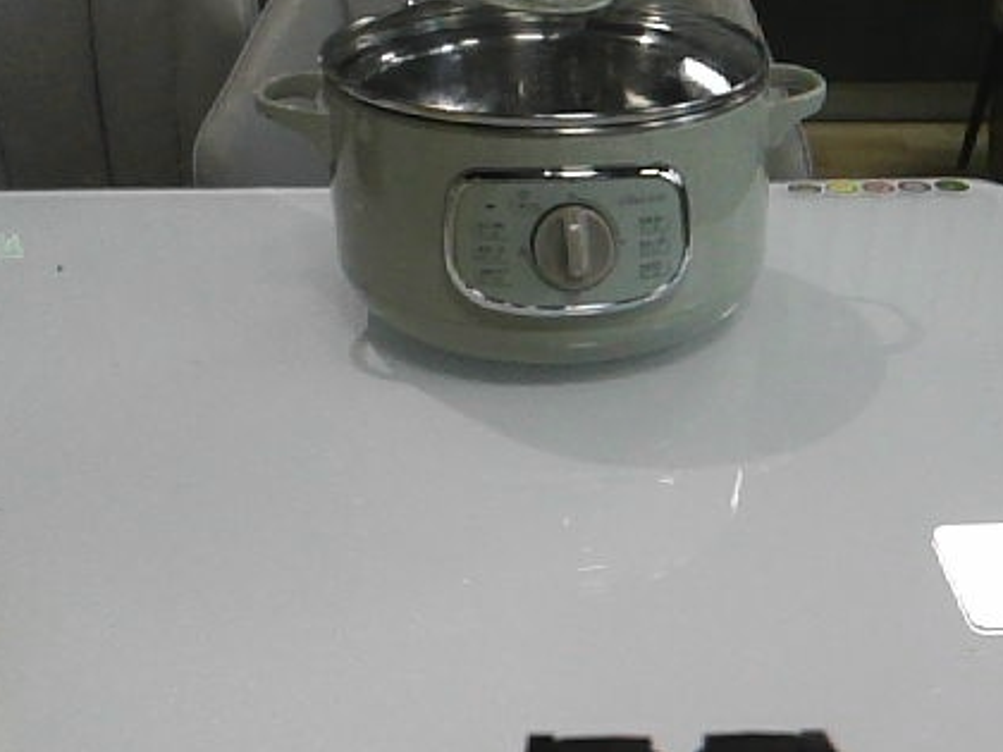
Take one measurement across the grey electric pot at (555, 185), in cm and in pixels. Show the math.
Actual size: about 18.0 cm
Edges: (537, 12), (546, 361)
Apparent size = sqrt((546 - 537)^2 + (361 - 12)^2) = 349 px
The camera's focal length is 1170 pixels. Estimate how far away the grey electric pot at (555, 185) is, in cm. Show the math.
Depth = focal length * actual size / apparent size = 1170 * 18.0 / 349 = 60.3 cm
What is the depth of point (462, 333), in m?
0.602
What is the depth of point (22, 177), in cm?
142.7
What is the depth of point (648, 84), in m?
0.598
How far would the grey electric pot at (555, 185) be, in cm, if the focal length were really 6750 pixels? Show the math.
Depth = focal length * actual size / apparent size = 6750 * 18.0 / 349 = 348.1 cm
